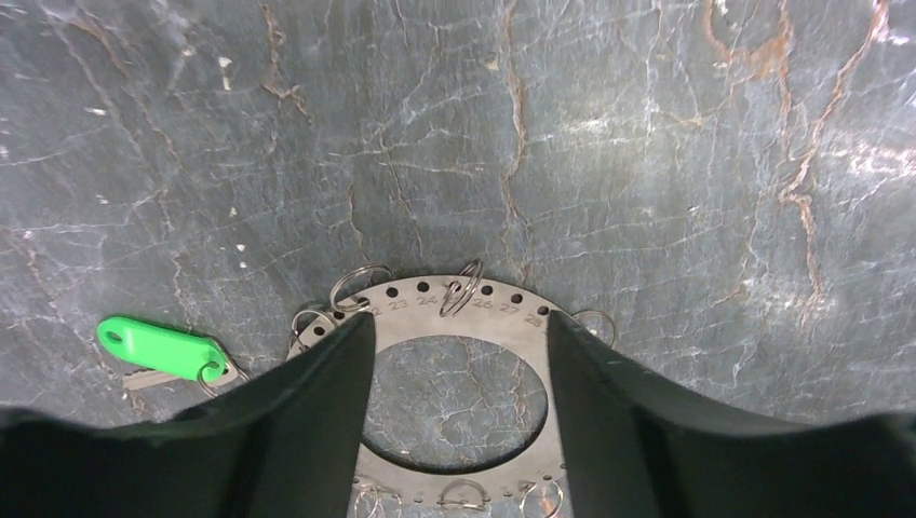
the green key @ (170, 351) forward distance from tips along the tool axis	0.008 metres
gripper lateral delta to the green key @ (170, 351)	Left by 0.113 metres
